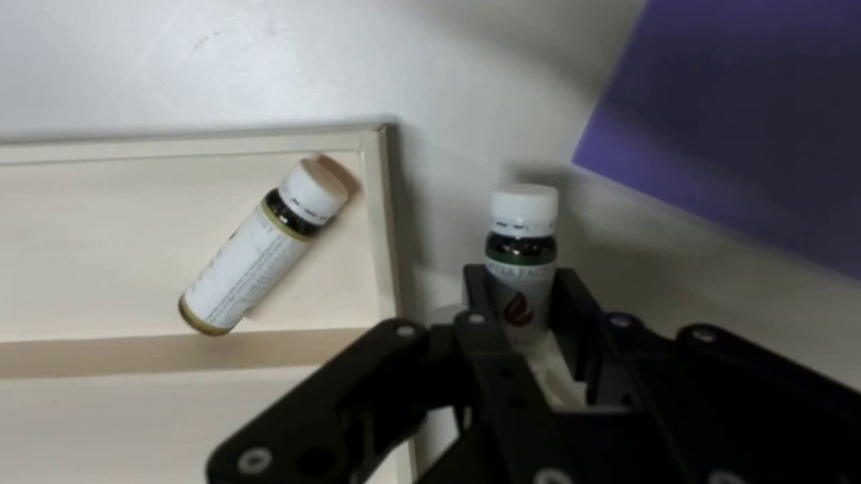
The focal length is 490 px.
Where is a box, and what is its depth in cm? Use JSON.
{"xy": [386, 222], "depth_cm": 17.5}
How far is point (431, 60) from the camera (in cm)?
17.7
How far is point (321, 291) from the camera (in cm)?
20.6
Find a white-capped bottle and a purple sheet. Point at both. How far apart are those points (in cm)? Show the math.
White-capped bottle: pixel (249, 269), depth ≈ 17.9 cm
Purple sheet: pixel (726, 122), depth ≈ 18.2 cm
Offset across the image ≈ 18.3 cm
Depth offset = 18.2 - 17.9 = 0.3 cm
Straight-line distance = √(offset across the image² + depth offset²) = √(18.3² + 0.3²) = 18.3 cm
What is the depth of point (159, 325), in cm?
21.4
